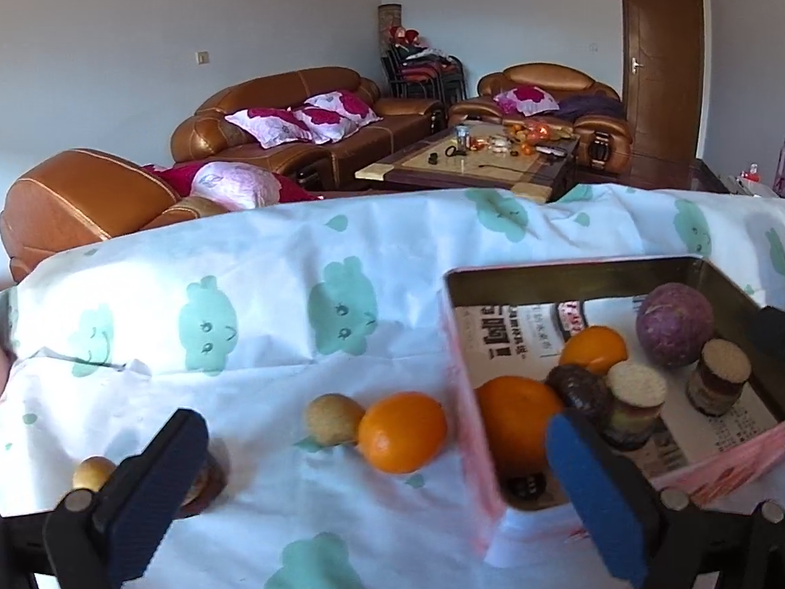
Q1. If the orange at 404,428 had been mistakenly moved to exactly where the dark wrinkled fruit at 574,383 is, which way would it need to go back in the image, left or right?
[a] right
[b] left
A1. b

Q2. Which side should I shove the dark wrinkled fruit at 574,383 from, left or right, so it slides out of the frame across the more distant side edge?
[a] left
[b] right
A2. b

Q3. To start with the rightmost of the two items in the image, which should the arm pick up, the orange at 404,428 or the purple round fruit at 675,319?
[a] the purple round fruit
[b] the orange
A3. a

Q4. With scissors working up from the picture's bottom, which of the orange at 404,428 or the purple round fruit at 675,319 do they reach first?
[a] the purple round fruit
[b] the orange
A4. b

